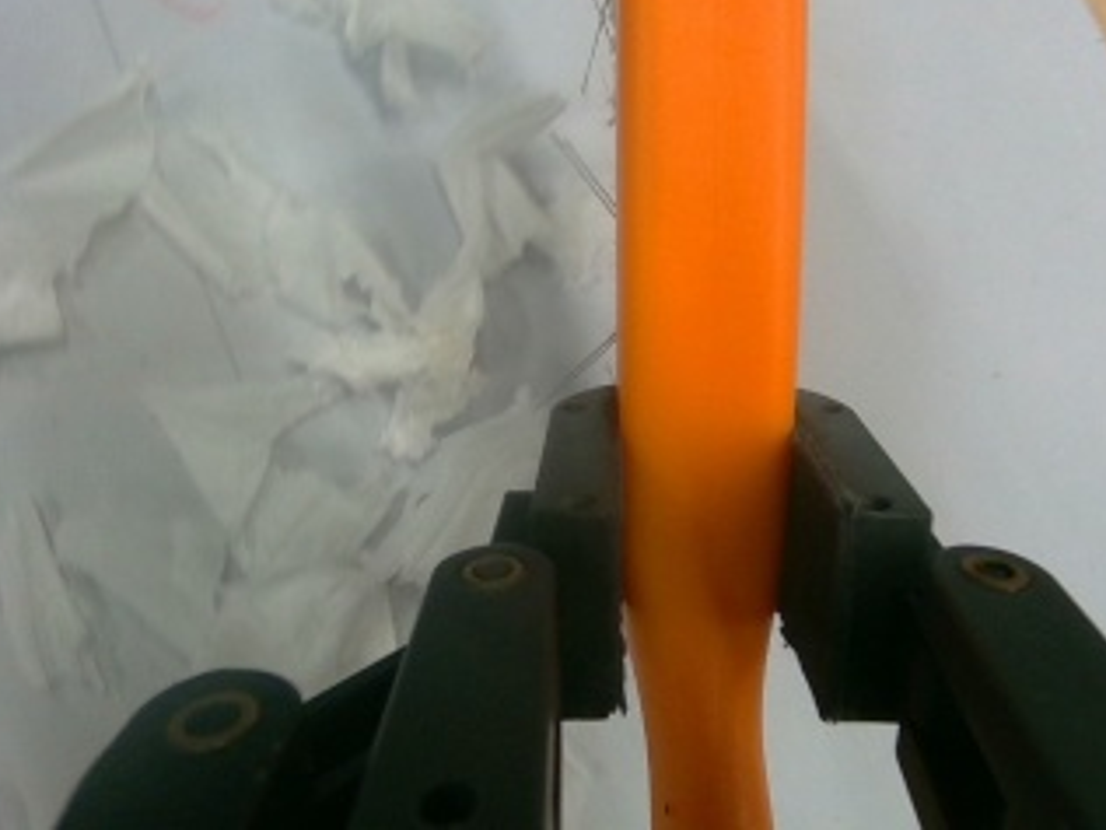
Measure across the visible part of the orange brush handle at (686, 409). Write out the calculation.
Physical size ≈ 2.1 cm
Edges: (621, 409), (792, 409)
Size in pixels = 792 - 621 = 171 px
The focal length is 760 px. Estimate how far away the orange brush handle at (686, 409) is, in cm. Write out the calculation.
Distance = focal length × physical size / size in pixels = 760 × 2.1 / 171 = 9.3 cm
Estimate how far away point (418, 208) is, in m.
0.204
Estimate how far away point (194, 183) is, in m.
0.195
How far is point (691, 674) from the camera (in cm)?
9.6
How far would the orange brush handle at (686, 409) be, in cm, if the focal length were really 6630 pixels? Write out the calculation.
Distance = focal length × physical size / size in pixels = 6630 × 2.1 / 171 = 81.4 cm
